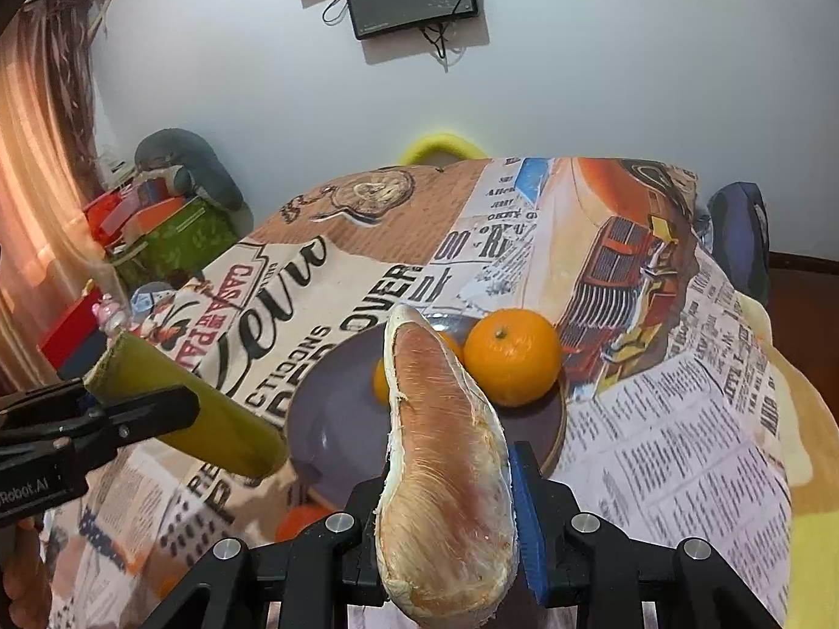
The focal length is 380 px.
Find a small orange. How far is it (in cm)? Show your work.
Pixel: (514, 355)
Endpoints: (486, 317), (545, 394)
Span in pixels = sqrt((545 - 486)^2 + (394 - 317)^2) = 97 px
Physical span ≈ 6.3 cm
Distance = focal length * physical span / span in pixels = 380 * 6.3 / 97 = 24.7 cm
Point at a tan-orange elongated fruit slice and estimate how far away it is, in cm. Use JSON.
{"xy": [446, 525], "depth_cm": 7.6}
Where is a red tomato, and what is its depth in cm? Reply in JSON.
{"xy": [291, 522], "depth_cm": 17.6}
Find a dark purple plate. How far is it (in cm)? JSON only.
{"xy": [338, 429], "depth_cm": 25.6}
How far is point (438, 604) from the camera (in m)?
0.063
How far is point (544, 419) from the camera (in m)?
0.240
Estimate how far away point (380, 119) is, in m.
1.092
